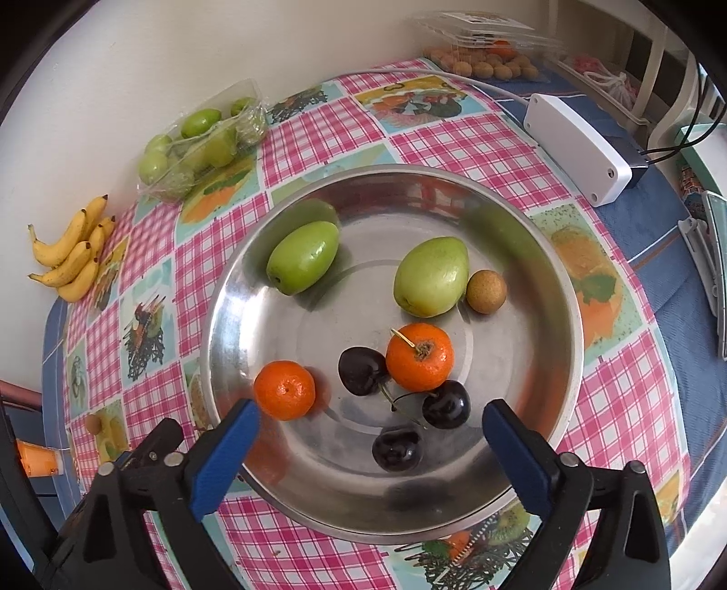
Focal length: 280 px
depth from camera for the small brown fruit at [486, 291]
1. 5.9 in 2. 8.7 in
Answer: 1.
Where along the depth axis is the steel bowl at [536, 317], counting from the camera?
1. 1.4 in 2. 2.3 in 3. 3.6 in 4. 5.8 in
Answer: 4.
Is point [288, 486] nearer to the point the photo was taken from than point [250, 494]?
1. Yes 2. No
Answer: 1.
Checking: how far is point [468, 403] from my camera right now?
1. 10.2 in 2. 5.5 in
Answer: 2.
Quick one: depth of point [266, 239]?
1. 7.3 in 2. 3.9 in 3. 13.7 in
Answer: 1.
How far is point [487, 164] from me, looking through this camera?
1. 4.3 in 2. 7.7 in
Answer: 2.
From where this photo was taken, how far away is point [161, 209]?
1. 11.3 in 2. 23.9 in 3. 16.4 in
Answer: 1.
